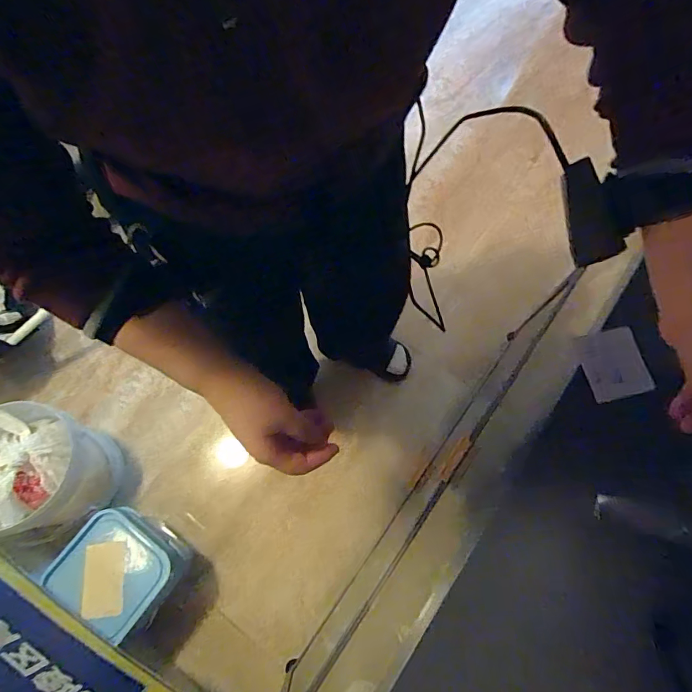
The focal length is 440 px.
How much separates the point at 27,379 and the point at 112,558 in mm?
550

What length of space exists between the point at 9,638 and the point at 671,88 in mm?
1017

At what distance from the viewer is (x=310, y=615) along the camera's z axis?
104.8cm

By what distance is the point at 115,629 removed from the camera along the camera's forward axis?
820mm

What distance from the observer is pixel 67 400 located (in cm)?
114.4

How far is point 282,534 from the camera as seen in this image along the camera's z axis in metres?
1.136

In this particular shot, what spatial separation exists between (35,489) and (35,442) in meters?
0.097

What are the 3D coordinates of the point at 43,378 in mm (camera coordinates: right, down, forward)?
(-804, 86, 1157)

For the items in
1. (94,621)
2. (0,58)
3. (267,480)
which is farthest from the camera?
(267,480)

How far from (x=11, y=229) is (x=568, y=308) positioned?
31.57 inches

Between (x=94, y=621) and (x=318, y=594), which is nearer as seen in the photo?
(x=94, y=621)

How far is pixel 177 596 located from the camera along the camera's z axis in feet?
3.542

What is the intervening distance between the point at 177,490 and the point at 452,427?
2.318 feet

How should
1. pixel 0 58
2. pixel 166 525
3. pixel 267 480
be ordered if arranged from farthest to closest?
pixel 267 480 > pixel 166 525 > pixel 0 58

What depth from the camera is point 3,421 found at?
0.887m

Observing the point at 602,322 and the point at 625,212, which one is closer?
the point at 625,212

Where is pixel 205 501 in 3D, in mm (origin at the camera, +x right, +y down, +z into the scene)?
(-358, 397, 1112)

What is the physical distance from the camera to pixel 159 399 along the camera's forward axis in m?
1.174

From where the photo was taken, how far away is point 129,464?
1.123m

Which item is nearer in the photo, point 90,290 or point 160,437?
point 90,290

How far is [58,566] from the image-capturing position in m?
0.839

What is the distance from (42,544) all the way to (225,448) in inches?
17.20

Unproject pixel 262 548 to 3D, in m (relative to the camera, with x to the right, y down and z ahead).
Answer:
(-0.211, 0.510, 1.104)
